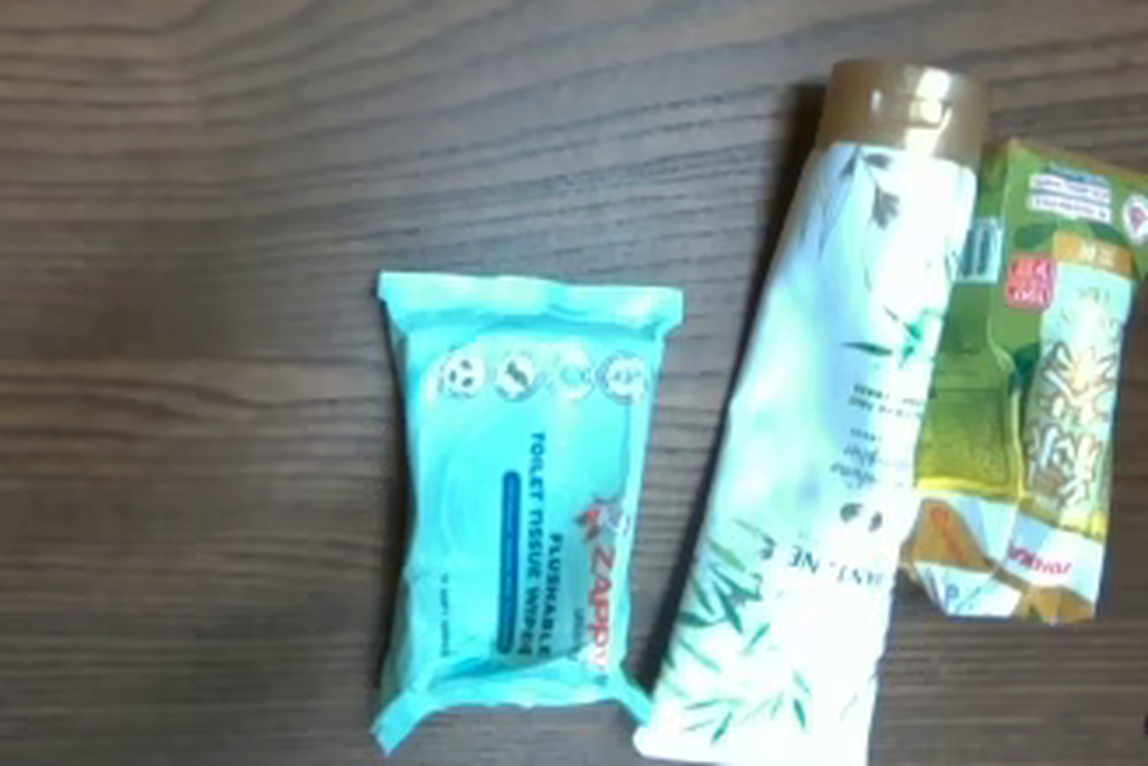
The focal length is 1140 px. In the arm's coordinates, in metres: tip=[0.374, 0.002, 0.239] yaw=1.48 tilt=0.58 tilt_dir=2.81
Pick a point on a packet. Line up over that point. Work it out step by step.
Packet: at (526, 355)
Spot straight below the gripper: (409, 455)
Gap right in the image ≈ 0.032 m
Gap up in the image ≈ 0.028 m
Image right, in the arm's axes = (cos(yaw), sin(yaw)) = (cos(1.48), sin(1.48)) = (0.091, 0.996)
Image up, in the arm's axes = (-sin(yaw), cos(yaw)) = (-0.996, 0.091)
Move = gap right · image right + gap up · image up = 0.032 · (0.091, 0.996) + 0.028 · (-0.996, 0.091) = (-0.025, 0.034) m
Target = tip + move = (0.374, 0.002) + (-0.025, 0.034) = (0.349, 0.036) m
Length of the move = √((-0.025)² + 0.034²) = 0.042 m
Already lined up (within 0.02 m)? 0.042 ≥ 0.02, so no
